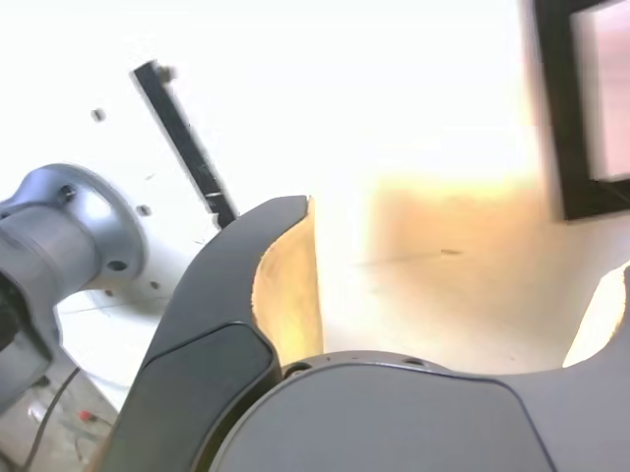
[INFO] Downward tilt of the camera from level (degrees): 54
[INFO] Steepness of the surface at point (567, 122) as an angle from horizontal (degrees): 0
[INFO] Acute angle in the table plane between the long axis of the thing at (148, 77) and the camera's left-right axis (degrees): 66
